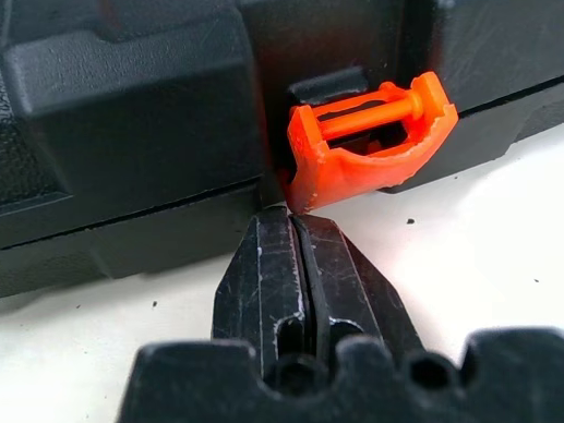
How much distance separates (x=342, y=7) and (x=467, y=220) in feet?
0.238

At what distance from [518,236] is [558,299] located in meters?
0.019

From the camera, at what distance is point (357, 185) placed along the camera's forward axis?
0.271 ft

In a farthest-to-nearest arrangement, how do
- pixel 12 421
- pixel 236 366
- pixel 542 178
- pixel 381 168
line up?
pixel 542 178 → pixel 12 421 → pixel 381 168 → pixel 236 366

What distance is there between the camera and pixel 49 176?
73 mm

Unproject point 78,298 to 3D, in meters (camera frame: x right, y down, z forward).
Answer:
(-0.057, 0.024, 0.118)

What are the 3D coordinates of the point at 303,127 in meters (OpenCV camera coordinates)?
(0.004, -0.015, 0.077)

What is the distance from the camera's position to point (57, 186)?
0.246 feet

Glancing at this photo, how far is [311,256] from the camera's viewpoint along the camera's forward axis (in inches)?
3.07

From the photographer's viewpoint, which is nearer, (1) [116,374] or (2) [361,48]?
(2) [361,48]

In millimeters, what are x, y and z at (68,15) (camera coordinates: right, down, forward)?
(-36, -33, 70)

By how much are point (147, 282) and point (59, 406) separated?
3.7 centimetres

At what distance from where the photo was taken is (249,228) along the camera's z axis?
88 mm

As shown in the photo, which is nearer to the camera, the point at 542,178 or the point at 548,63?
the point at 548,63

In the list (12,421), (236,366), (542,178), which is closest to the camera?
(236,366)

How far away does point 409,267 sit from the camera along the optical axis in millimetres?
113

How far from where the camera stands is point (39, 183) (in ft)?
0.243

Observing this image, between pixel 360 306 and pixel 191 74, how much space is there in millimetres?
44

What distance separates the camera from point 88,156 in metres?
0.071

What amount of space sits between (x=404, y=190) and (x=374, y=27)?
0.059 metres

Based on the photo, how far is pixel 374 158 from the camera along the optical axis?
0.253ft

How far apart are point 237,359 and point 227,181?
0.128ft

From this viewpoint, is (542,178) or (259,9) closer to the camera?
(259,9)
